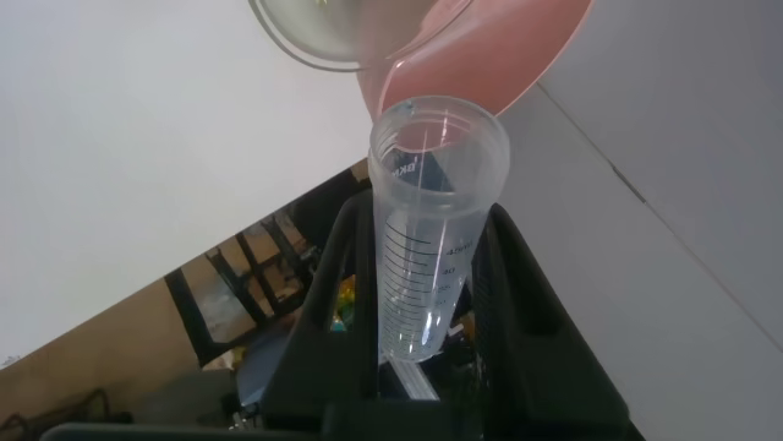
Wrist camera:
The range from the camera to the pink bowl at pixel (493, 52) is 28.3 centimetres.
